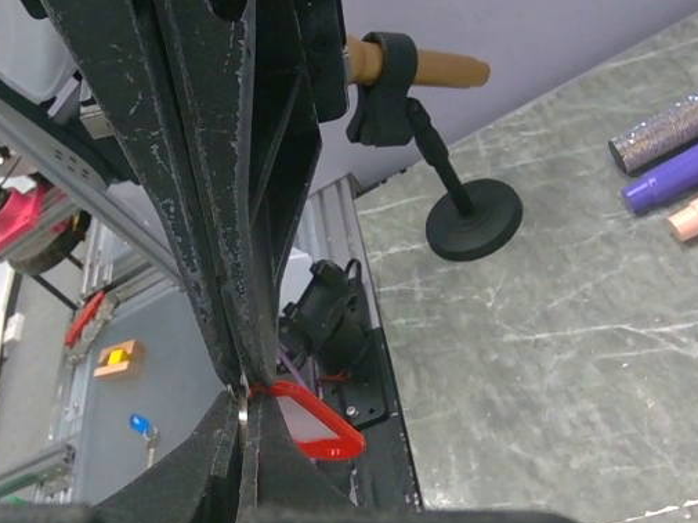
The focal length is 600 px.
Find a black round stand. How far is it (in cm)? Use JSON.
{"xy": [465, 234], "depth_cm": 67.8}
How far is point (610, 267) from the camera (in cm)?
57.4
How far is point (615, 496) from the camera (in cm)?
47.2
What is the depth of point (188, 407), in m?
0.81
